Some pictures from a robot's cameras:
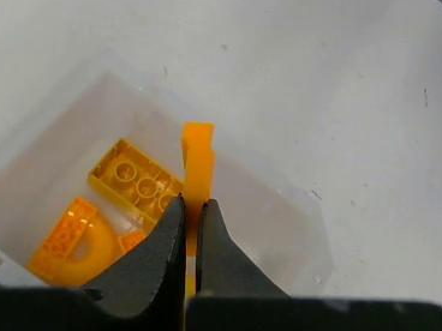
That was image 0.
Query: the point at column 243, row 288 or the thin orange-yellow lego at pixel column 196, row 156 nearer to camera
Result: point at column 243, row 288
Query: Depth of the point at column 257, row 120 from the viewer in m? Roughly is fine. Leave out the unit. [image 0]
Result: 0.35
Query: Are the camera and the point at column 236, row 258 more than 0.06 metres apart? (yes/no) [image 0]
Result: yes
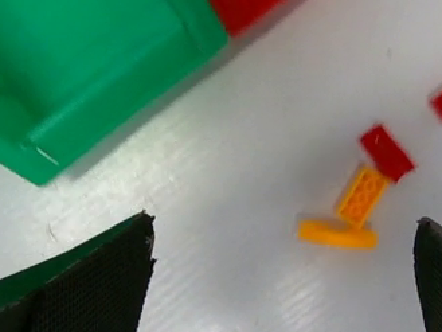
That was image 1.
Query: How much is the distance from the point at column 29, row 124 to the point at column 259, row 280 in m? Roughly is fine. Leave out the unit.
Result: 0.15
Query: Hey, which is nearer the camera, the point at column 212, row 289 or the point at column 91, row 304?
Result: point at column 91, row 304
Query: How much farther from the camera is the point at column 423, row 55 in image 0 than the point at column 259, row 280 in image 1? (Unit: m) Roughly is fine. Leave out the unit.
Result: 0.12
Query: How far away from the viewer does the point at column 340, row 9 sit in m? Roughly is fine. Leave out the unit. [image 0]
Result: 0.42
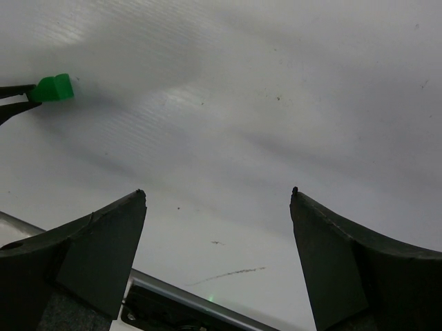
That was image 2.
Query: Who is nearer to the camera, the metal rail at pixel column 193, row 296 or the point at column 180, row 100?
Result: point at column 180, row 100
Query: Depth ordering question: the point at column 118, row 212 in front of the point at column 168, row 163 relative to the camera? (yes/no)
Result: yes
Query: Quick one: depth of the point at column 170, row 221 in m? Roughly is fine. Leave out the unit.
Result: 0.27
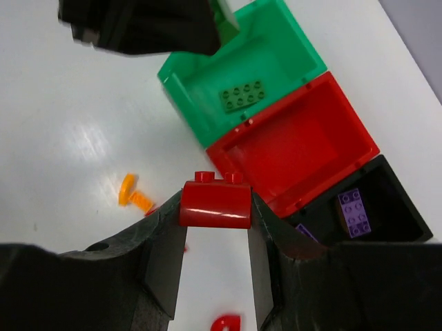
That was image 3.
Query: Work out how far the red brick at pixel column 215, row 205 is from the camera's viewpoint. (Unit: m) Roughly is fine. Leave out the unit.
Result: 0.13
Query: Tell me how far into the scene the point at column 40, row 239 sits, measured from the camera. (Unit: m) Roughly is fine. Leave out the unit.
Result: 0.36
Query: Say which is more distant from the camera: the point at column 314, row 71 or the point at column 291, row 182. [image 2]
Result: point at column 291, row 182
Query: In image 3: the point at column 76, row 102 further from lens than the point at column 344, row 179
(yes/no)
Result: yes
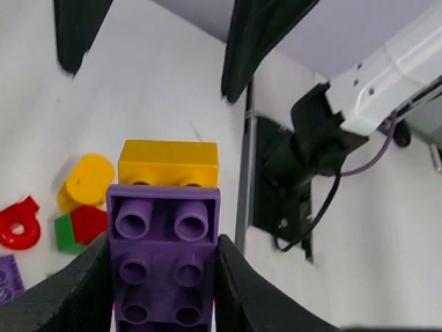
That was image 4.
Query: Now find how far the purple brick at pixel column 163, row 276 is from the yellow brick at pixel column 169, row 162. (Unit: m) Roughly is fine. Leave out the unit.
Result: 0.03
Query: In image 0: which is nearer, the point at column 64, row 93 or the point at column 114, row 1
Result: point at column 64, row 93
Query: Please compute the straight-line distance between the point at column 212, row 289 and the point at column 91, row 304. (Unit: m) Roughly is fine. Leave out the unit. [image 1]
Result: 0.19
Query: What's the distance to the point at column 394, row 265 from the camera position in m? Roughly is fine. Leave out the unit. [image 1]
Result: 0.30
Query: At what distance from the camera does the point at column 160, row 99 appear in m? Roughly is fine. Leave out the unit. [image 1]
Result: 0.30
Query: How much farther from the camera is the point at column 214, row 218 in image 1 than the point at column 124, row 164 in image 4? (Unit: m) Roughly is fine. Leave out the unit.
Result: 0.16
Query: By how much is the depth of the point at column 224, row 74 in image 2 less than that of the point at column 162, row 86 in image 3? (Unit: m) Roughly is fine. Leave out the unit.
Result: 0.19
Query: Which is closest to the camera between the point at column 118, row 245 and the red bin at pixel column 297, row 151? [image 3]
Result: point at column 118, row 245
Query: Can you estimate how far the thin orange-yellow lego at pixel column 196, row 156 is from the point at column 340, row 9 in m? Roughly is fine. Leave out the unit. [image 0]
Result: 0.33
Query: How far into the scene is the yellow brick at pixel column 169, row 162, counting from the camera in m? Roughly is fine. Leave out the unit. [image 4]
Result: 0.14
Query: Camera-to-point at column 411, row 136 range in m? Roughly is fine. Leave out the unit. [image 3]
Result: 0.42
